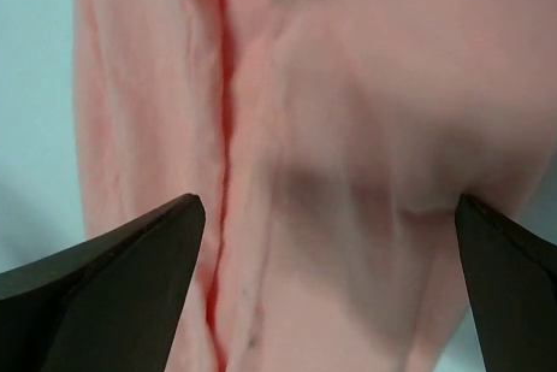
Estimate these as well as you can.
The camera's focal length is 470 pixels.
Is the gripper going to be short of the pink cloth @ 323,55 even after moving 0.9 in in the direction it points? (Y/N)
Y.

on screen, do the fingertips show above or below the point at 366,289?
Above.

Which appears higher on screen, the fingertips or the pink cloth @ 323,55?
The pink cloth @ 323,55.

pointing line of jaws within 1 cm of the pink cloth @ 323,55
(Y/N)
N.

